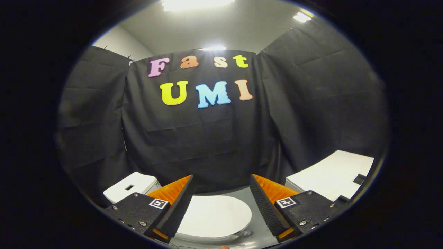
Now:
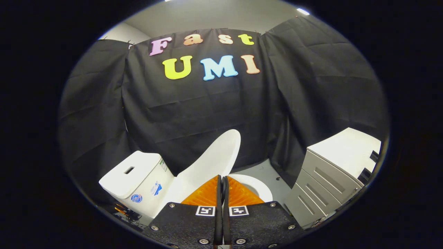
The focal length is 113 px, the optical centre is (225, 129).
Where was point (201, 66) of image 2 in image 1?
[196, 93]
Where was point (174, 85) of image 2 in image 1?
[170, 111]
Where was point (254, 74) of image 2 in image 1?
[246, 100]
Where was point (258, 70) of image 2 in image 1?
[251, 96]
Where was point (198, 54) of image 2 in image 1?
[193, 79]
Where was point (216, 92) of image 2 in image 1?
[209, 120]
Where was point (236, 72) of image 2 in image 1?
[229, 100]
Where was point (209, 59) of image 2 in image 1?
[204, 85]
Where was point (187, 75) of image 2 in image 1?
[183, 102]
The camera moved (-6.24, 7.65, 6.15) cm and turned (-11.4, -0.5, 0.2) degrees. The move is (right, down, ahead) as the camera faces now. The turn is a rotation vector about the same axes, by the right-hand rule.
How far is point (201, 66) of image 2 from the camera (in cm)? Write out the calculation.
Same point in image 1: (196, 93)
Lens distortion: too large to triangulate
Estimated depth ≈ 98.7 cm
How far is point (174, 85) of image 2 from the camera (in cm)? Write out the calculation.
Same point in image 1: (170, 111)
Lens distortion: too large to triangulate
Estimated depth ≈ 96.7 cm
